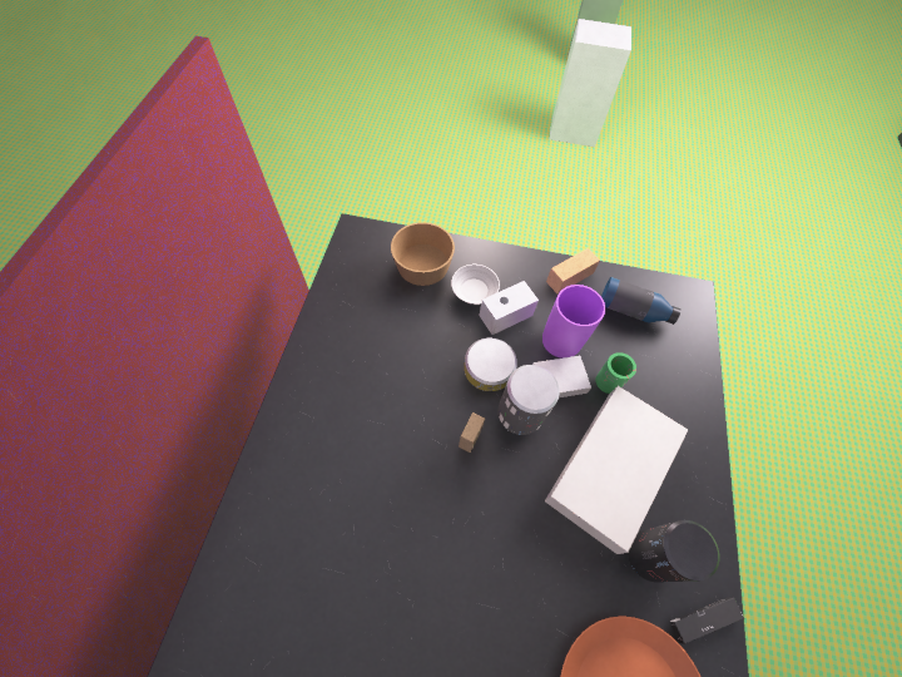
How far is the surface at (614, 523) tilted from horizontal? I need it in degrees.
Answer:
~0 degrees
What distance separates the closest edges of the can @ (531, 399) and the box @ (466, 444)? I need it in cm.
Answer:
~3 centimeters
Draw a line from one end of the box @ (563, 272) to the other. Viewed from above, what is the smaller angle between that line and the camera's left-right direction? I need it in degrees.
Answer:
~34 degrees
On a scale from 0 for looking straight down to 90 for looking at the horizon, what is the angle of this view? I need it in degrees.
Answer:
~28 degrees
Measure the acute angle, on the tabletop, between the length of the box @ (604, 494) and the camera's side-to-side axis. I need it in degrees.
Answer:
~54 degrees
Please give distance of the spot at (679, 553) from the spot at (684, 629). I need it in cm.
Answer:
~14 centimeters
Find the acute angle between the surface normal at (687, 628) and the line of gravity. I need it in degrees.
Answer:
~1 degree
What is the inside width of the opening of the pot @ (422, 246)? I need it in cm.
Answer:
~11 centimeters
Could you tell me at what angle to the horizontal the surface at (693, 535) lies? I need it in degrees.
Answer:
~0 degrees
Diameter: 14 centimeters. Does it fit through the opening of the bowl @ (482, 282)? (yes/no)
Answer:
no
